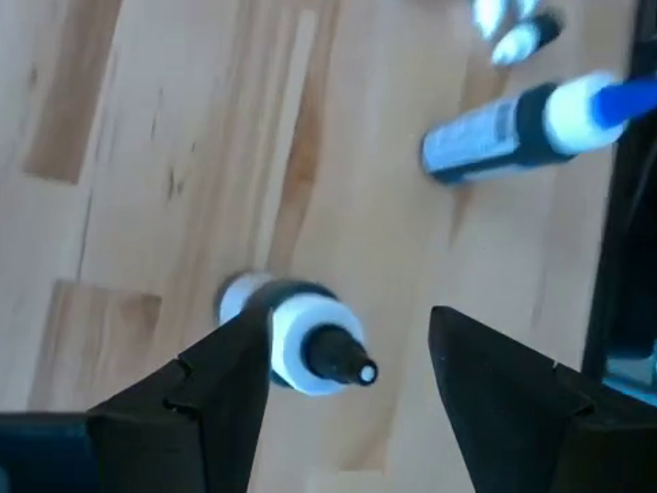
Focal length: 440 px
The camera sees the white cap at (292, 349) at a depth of 12.4 cm.
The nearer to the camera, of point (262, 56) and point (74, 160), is point (74, 160).
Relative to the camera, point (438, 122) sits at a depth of 25.8 cm.
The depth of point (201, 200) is 20.5 cm.
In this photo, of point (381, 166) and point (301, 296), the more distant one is point (381, 166).
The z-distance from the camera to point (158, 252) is 19.8 cm.
